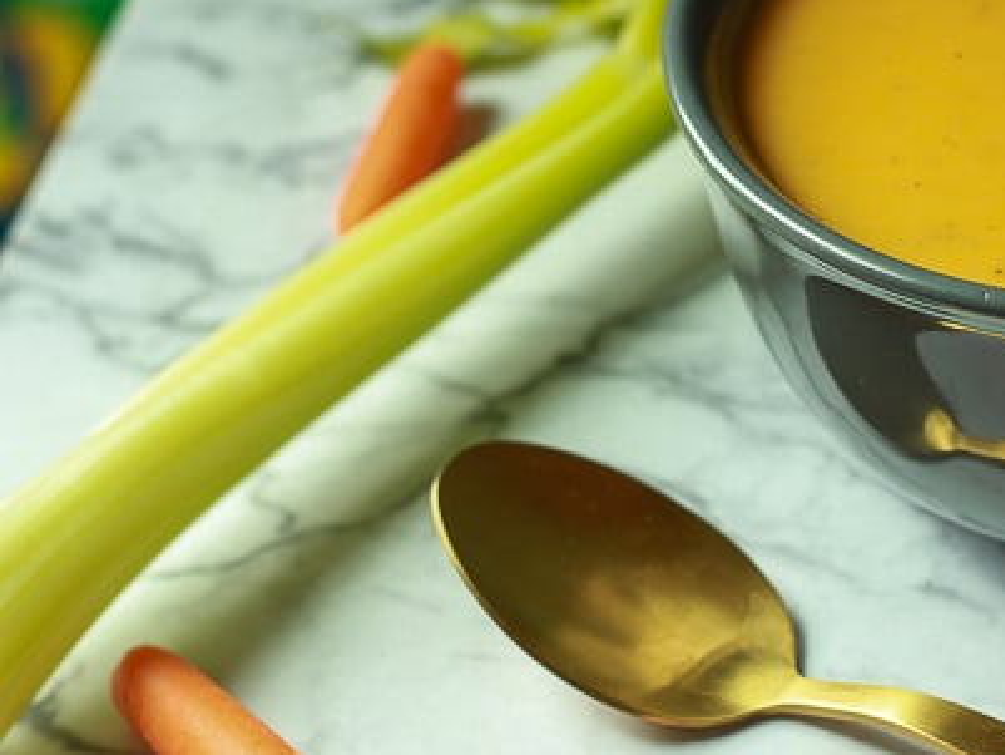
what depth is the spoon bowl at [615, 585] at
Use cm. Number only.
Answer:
50.1
